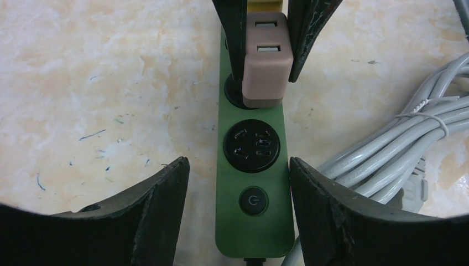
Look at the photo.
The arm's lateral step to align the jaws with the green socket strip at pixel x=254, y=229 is 0.01 metres to the right.
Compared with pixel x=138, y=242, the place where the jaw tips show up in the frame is higher.
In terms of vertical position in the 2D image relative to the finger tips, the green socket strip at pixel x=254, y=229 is further down.
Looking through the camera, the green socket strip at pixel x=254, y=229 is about 0.13 metres away.
